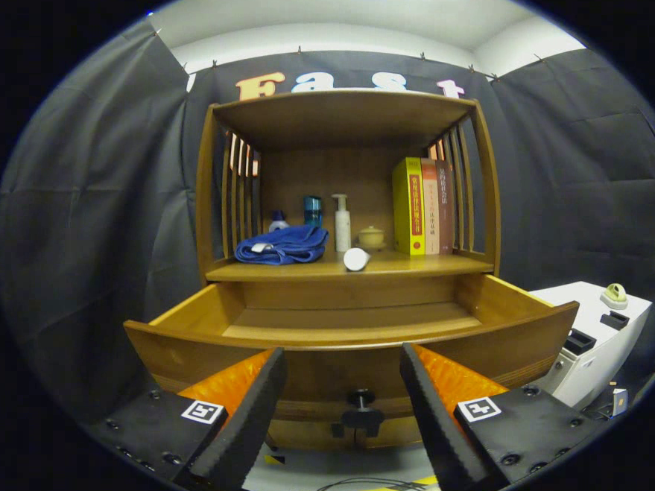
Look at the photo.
(1) Locate the small lidded pot and estimate the distance from the camera (centimetres).
Solution: x=372, y=237, 68.2 cm
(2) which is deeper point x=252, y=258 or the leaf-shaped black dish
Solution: I can't see the leaf-shaped black dish here.
(3) Locate the pump bottle with one point.
Solution: x=343, y=223
(4) What is the distance between the camera and the cabinet near x=205, y=202?
Solution: Along the camera's viewing axis, the cabinet near x=205, y=202 is 42.1 cm out.
(5) Tell me the distance from the viewpoint to point x=318, y=268.
Solution: The distance between the lens and point x=318, y=268 is 45.2 cm.
(6) camera to point x=437, y=366 distance pls
Solution: The scene depth at point x=437, y=366 is 10.7 cm.
